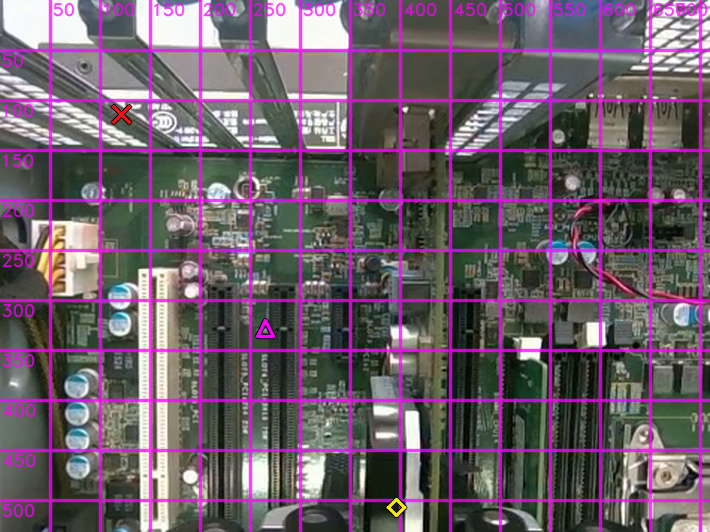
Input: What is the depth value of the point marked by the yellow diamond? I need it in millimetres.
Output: 122 millimeters from the camera.
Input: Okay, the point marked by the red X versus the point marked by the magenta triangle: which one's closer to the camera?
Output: The nearer one is the point marked by the red X.
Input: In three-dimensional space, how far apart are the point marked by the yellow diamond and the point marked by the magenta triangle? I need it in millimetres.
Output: Estimated: 94 millimeters.
